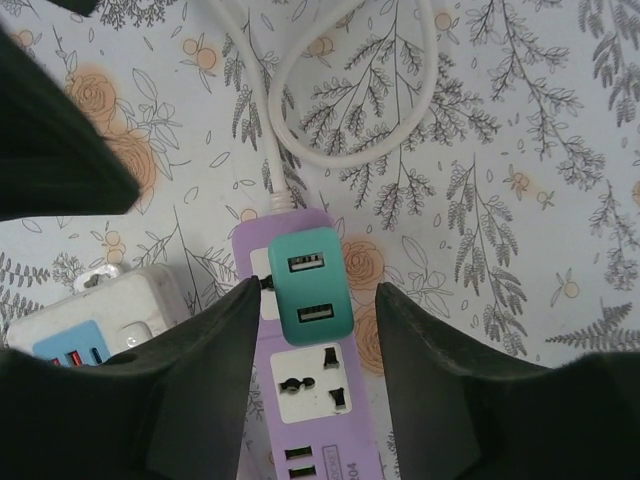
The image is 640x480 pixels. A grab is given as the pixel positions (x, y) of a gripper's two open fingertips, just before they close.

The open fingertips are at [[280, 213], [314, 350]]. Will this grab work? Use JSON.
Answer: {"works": true}

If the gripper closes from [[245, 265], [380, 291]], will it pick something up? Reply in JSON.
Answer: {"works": true}

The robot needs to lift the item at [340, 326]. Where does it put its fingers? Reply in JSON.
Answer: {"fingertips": [[257, 289], [370, 268]]}

